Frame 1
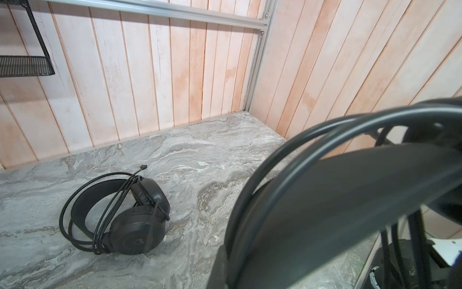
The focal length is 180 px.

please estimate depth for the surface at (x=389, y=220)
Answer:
About 5.9cm
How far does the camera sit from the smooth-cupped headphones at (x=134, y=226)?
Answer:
About 33.0cm
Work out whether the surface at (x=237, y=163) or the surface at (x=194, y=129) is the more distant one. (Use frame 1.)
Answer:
The surface at (x=194, y=129)
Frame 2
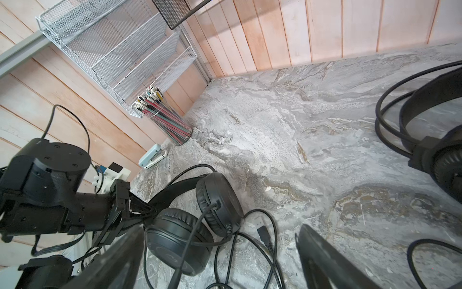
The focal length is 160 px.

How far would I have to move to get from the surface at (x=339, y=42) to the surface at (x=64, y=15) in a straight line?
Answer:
About 70.6cm
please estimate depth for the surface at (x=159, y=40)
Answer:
About 62.9cm
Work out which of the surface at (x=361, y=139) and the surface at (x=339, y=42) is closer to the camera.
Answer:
The surface at (x=361, y=139)
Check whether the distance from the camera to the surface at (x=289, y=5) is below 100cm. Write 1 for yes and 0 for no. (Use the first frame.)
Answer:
1
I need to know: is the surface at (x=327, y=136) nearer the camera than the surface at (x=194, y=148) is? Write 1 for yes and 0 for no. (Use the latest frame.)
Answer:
1
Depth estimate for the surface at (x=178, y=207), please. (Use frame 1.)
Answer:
About 47.8cm
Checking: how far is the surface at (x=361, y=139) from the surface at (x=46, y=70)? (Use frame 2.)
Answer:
About 81.2cm
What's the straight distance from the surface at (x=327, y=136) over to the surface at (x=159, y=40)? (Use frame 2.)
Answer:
About 65.3cm
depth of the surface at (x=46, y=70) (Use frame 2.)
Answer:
About 48.1cm
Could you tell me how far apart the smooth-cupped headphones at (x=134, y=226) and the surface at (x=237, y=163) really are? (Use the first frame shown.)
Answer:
About 38.4cm
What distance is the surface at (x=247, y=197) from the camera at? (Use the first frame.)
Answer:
About 9.0cm
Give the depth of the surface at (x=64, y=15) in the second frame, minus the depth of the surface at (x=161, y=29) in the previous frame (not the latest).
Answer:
-18.5cm
